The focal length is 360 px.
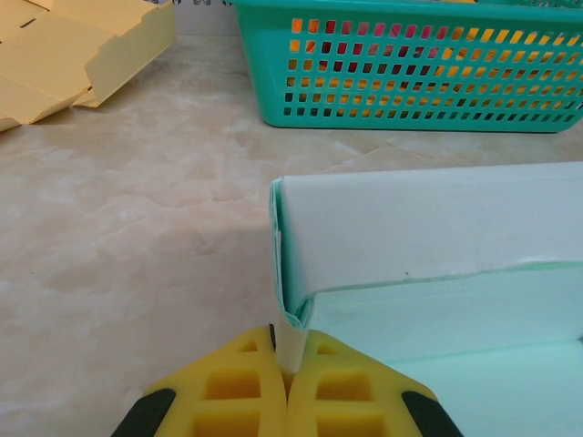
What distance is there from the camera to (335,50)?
0.236m

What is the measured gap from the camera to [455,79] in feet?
0.857

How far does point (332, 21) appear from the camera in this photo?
8.63 inches

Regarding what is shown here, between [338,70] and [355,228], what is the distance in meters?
0.208

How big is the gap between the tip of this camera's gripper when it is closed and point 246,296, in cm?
9.1

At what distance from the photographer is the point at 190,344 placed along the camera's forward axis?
0.162 meters

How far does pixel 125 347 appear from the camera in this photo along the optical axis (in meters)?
0.159

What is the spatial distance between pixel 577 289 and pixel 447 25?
0.178 metres

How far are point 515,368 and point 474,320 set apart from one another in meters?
0.051

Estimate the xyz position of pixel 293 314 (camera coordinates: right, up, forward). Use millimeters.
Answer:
(2, -18, 69)

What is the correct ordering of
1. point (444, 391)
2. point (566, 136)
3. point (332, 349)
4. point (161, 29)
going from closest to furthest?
point (332, 349) → point (444, 391) → point (161, 29) → point (566, 136)

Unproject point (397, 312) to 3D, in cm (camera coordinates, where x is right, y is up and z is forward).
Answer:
(3.7, -3.0, 11.6)

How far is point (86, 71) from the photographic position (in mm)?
250

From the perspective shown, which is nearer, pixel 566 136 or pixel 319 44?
pixel 319 44

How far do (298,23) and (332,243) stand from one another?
0.192 metres

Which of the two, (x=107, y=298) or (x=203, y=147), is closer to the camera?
(x=107, y=298)

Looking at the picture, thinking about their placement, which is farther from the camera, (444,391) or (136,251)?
(136,251)

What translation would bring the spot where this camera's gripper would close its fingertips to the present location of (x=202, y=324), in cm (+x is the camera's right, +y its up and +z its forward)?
(-4.0, -1.5, 7.6)

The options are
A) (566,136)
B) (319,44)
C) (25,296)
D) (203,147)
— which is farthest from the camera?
(566,136)

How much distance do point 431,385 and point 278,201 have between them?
11.7 cm

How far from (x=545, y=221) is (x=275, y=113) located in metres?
0.228

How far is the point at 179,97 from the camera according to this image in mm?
325

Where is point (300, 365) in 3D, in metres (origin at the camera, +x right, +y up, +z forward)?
(0.003, -0.029, 0.072)

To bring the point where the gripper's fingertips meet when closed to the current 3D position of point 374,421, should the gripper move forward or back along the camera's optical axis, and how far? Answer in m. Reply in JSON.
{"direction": "back", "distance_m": 0.035}

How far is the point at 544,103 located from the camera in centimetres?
29.2

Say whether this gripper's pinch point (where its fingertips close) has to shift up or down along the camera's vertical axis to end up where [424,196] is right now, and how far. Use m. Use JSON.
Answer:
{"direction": "up", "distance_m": 0.040}

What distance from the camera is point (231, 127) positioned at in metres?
0.295
